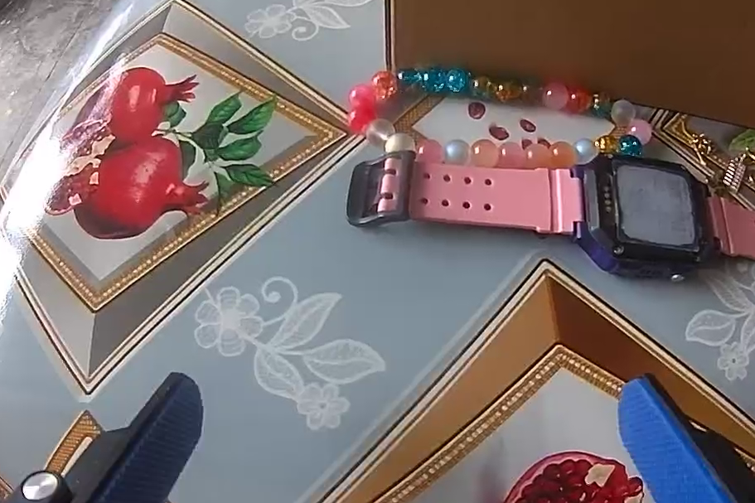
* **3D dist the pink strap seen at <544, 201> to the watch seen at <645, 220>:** 34 mm
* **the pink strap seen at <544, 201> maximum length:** 56 mm
